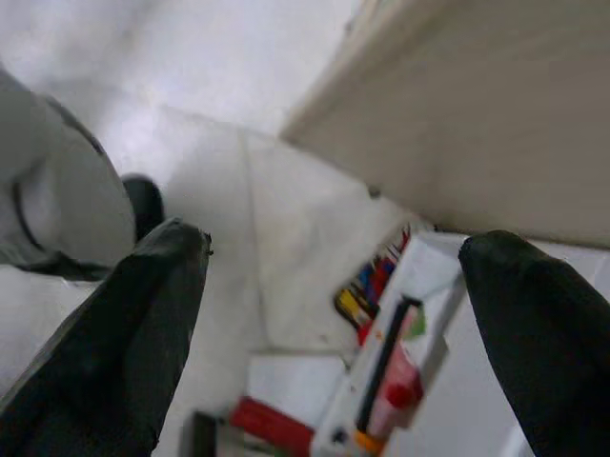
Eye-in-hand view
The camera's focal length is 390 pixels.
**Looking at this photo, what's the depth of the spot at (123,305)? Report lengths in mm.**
62

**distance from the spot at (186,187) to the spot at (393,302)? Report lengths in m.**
0.349

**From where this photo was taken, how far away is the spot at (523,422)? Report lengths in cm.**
7.8

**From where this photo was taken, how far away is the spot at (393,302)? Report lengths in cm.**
55.4

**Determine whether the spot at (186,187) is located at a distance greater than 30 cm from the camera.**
yes

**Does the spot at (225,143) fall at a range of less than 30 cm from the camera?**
no

